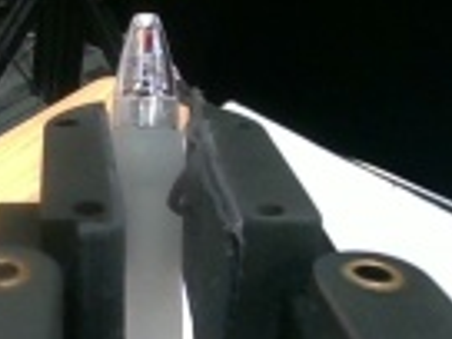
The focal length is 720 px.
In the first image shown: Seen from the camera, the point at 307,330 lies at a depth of 8.1 centimeters.
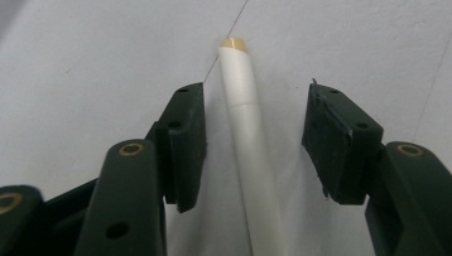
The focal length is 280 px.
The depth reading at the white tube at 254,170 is 10.6 centimeters.
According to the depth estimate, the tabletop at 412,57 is 12.1 centimeters from the camera.
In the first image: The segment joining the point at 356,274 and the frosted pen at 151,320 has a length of 3.1 centimeters.
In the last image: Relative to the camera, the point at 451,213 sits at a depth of 5.3 centimeters.
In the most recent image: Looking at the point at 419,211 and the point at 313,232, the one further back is the point at 313,232.
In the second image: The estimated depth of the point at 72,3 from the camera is 12.3 centimeters.
